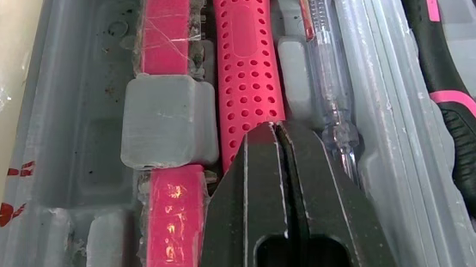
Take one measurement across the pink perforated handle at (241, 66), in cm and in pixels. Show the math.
True size ~ 2.0 cm
Opposite edges: (218, 68), (276, 64)
Size in pixels = sqrt((276 - 218)**2 + (68 - 64)**2) = 58 px
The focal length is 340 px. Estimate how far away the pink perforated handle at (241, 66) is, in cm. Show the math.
Distance = focal length * true size / size in pixels = 340 * 2.0 / 58 = 11.7 cm
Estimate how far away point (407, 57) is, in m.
0.114
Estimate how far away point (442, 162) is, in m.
0.101
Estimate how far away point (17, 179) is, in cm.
9.3
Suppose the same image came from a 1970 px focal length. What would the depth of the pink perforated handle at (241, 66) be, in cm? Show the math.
Distance = focal length * true size / size in pixels = 1970 * 2.0 / 58 = 67.9 cm
